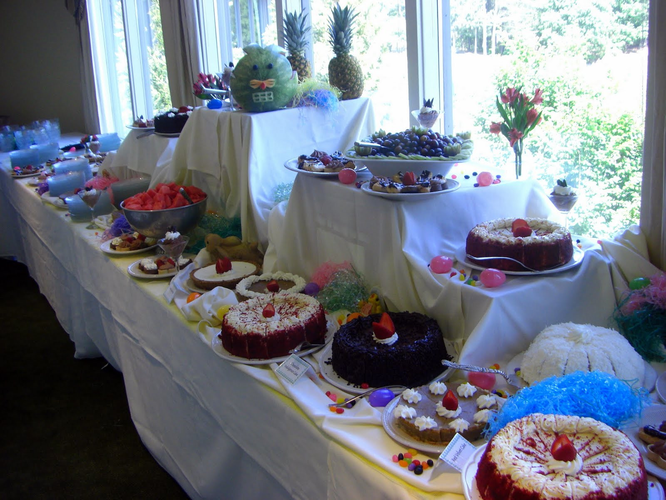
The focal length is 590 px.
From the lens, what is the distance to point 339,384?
4.03 feet

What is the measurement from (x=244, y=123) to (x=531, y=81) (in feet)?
3.09

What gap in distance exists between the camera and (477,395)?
1104 millimetres

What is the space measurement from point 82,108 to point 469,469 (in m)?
6.06

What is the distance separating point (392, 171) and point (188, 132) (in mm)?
1060

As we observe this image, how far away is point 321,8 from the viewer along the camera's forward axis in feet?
9.00

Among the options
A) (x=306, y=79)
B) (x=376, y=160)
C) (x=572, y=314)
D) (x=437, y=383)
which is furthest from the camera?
(x=306, y=79)

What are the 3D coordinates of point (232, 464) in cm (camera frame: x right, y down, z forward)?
(-26, 56, 155)

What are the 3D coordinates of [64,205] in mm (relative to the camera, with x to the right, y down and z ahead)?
(-1331, -222, 2934)

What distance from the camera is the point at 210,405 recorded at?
62.1 inches

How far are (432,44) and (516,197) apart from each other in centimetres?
82

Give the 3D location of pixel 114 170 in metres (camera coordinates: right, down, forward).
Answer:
(-1.17, -0.42, 3.15)

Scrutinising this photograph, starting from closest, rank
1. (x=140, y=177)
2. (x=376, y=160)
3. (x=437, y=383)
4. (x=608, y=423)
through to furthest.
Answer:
(x=608, y=423)
(x=437, y=383)
(x=376, y=160)
(x=140, y=177)

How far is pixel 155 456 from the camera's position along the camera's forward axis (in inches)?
81.8

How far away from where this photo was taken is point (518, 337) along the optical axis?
4.24ft

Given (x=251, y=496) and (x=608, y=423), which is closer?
(x=608, y=423)

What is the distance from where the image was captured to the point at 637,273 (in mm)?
1364

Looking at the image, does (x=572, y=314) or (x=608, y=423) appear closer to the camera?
(x=608, y=423)

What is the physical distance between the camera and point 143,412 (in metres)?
2.12

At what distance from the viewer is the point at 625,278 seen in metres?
1.38

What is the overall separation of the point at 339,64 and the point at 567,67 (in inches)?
32.3

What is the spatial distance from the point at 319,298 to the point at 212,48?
8.17ft

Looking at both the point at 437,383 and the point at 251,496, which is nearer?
the point at 437,383
